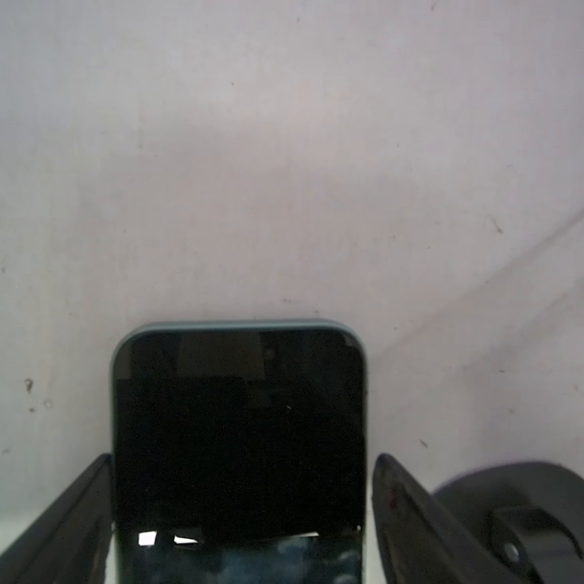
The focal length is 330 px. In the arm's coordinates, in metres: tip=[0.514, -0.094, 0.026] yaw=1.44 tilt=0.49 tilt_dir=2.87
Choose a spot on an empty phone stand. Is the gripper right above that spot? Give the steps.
Empty phone stand: pixel (521, 521)
Spot straight below the gripper: (244, 478)
Offset right in the picture ≈ 0.088 m
Offset up in the picture ≈ -0.018 m
Picture right, in the arm's axes = (cos(yaw), sin(yaw)) = (cos(1.44), sin(1.44)) = (0.130, 0.991)
Picture up, in the arm's axes = (-sin(yaw), cos(yaw)) = (-0.991, 0.130)
Move = offset right × picture right + offset up × picture up = 0.088 × (0.130, 0.991) + (-0.018) × (-0.991, 0.130) = (0.029, 0.085) m
Goal = tip + move = (0.514, -0.094) + (0.029, 0.085) = (0.543, -0.009) m
Length of the move = √(0.029² + 0.085²) = 0.090 m
Lined up (within 0.02 m)? 0.090 ≥ 0.02, so no
